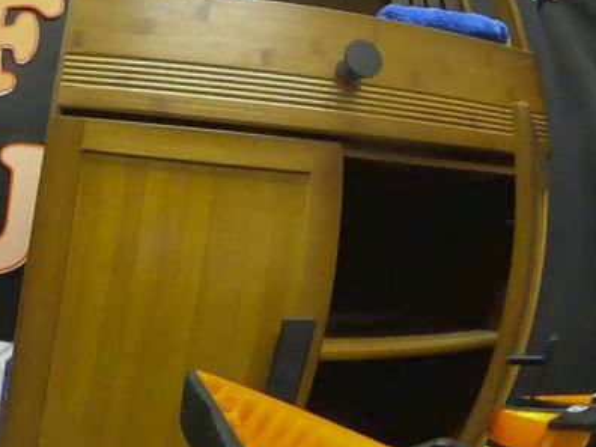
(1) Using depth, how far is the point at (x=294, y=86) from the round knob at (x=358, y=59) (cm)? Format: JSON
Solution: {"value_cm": 6.5}
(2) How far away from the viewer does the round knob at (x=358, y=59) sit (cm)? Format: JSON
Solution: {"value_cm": 39.9}
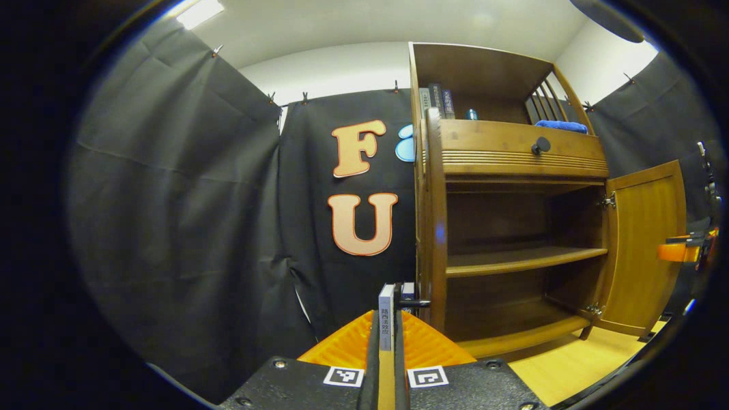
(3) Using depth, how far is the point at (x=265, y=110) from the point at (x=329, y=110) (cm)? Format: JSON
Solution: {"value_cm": 34.0}
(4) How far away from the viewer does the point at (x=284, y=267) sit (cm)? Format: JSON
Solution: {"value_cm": 85.4}
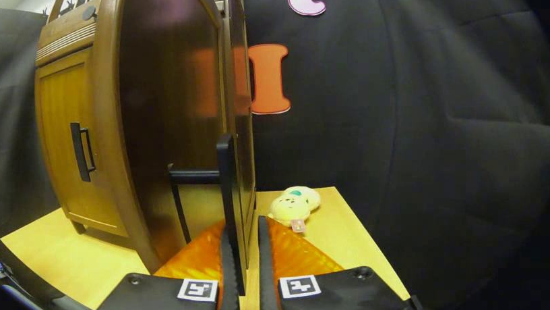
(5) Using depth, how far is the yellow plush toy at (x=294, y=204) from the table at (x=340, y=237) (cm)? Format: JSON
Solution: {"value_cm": 18.8}
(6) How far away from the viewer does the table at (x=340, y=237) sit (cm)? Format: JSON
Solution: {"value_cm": 57.7}
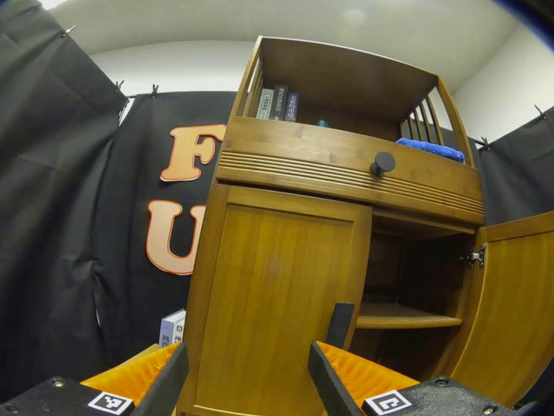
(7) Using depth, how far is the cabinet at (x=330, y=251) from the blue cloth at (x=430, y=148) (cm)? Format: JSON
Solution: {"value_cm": 33.8}
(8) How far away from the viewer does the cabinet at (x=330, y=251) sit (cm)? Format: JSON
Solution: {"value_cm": 35.8}
